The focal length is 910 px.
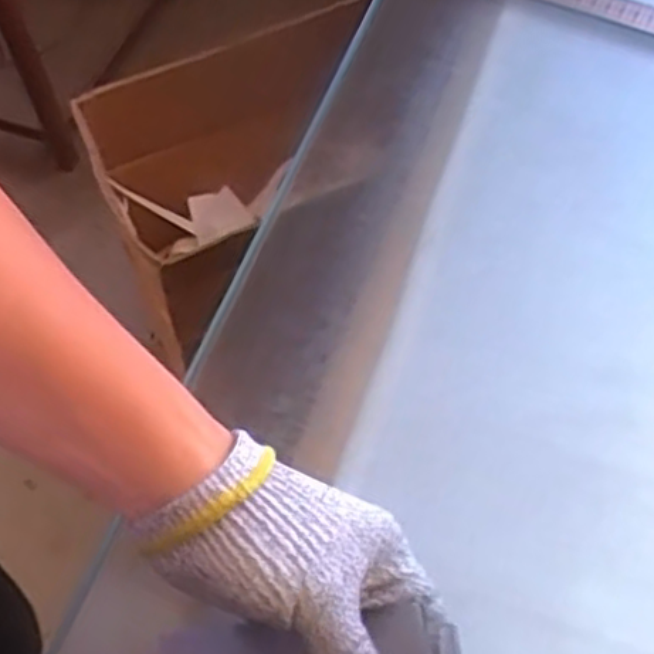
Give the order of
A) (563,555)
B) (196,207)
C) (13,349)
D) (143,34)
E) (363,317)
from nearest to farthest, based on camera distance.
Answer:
(13,349) < (563,555) < (363,317) < (196,207) < (143,34)

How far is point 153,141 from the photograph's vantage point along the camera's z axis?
1.161m

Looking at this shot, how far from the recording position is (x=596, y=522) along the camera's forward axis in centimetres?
45.6

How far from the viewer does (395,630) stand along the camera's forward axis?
373 mm

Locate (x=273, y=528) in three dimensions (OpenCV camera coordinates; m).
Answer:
(-0.020, 0.076, 0.342)

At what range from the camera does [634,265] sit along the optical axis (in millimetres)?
526

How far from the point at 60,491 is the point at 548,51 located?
96.8 cm

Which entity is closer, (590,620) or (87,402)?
(87,402)

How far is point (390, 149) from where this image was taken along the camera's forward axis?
1.904 feet

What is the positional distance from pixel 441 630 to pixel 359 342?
0.170 metres

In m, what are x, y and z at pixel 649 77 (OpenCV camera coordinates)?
(0.215, -0.167, 0.602)

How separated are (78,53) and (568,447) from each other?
1.732 m

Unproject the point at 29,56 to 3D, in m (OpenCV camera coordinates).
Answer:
(-0.481, -0.438, 1.466)

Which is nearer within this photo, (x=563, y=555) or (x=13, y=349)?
(x=13, y=349)

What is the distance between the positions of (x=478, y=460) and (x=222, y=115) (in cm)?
83.8

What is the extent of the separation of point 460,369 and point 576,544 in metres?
0.107

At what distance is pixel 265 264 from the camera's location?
531 millimetres

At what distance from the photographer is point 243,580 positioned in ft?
1.112

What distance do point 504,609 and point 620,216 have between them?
9.77 inches

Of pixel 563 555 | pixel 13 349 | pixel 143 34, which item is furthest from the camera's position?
pixel 143 34

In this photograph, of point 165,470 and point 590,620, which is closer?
point 165,470

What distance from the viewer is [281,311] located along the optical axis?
1.662ft

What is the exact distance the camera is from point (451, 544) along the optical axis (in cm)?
44.5
